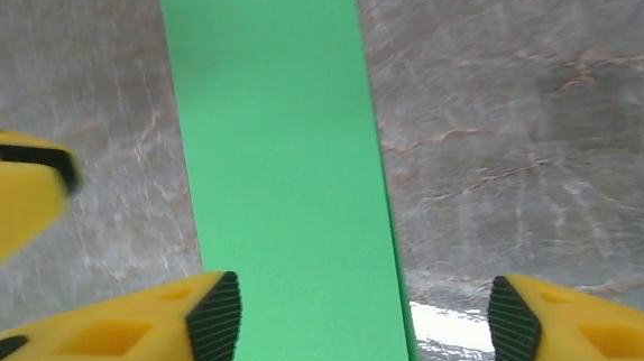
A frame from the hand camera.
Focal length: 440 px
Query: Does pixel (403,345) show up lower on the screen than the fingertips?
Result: Yes
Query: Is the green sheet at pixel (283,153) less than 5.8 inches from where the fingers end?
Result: Yes
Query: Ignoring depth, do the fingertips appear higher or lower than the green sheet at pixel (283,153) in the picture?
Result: Lower
